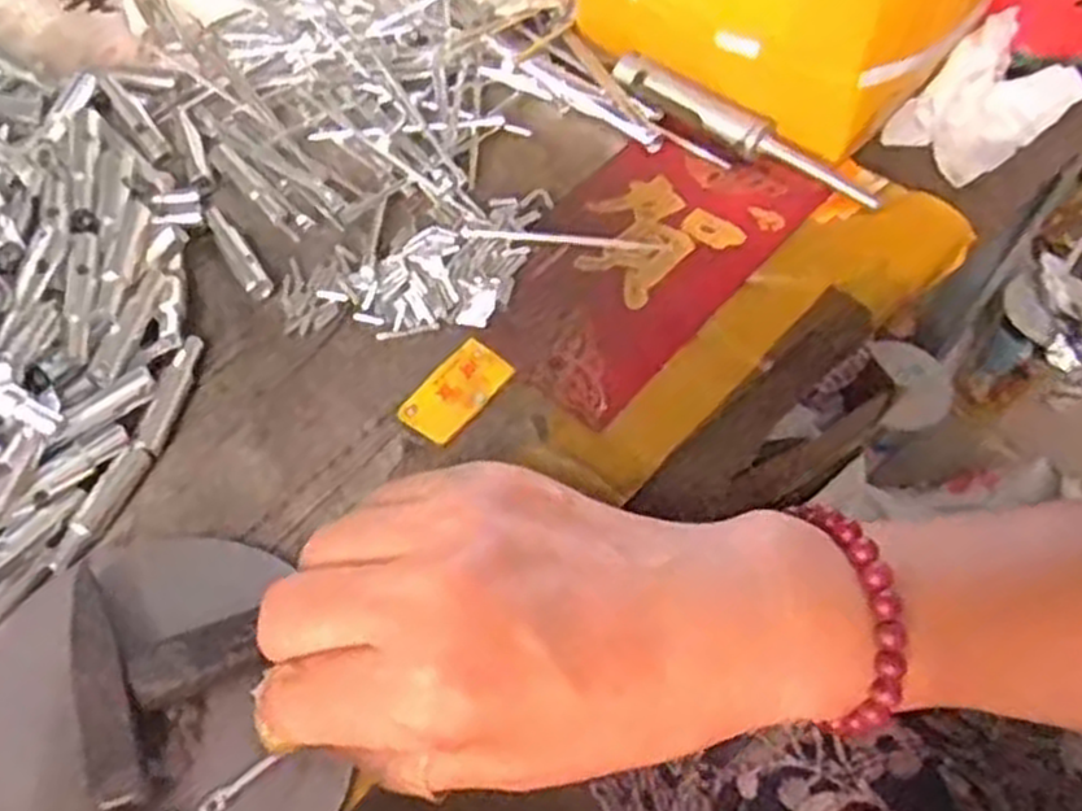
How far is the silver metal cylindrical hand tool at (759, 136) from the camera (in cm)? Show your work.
Opposite edges: (611, 72), (880, 208)
Real span across the view ≈ 13.6 cm
Span in pixels = √((880 - 611)² + (208 - 72)²) = 301 px
Focal length ≈ 1000 px
Distance from the camera = focal length × real span / span in pixels = 1000 × 13.6 / 301 = 45.2 cm
